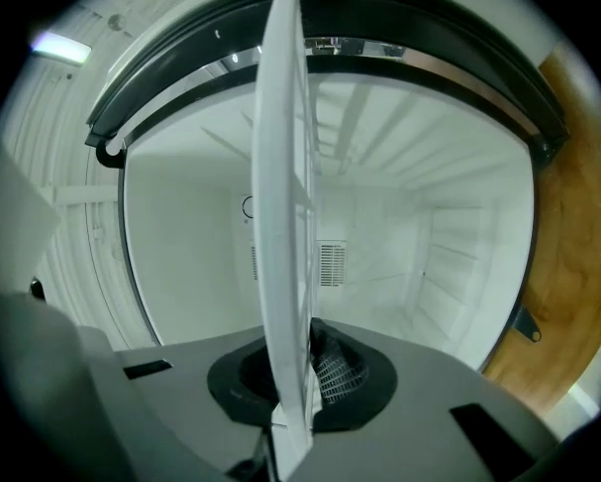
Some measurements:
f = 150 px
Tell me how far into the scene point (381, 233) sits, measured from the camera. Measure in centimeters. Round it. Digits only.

27

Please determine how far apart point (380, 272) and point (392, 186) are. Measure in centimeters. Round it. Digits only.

17

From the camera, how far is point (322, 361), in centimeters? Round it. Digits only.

8

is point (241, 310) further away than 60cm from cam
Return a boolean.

false

